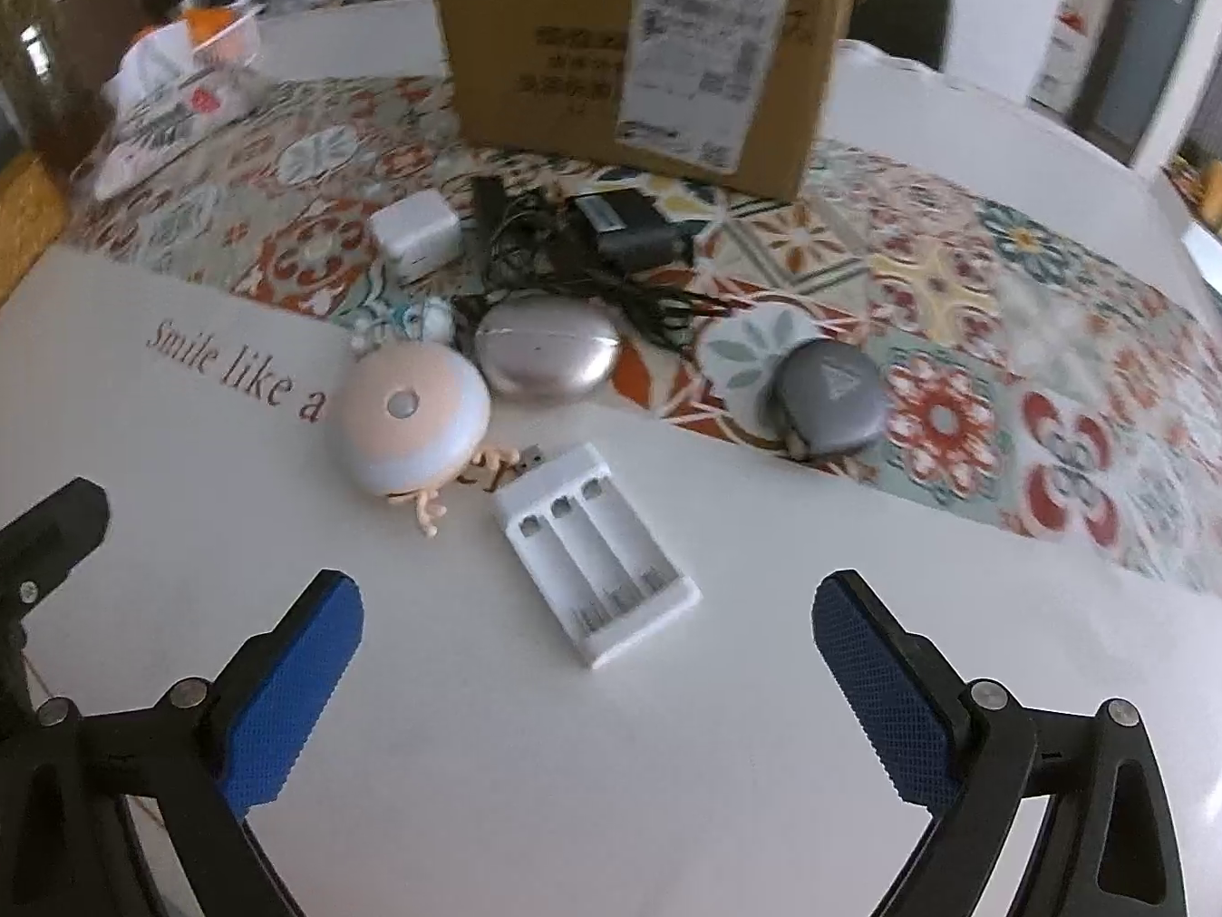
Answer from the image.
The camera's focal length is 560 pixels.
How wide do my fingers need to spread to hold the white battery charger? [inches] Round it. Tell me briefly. Looks like 2 in.
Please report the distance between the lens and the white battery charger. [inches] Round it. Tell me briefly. I'd estimate 8 in.
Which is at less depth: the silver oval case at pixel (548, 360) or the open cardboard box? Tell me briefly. The silver oval case is closest.
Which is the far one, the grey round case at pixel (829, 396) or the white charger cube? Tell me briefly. The white charger cube, it's more distant.
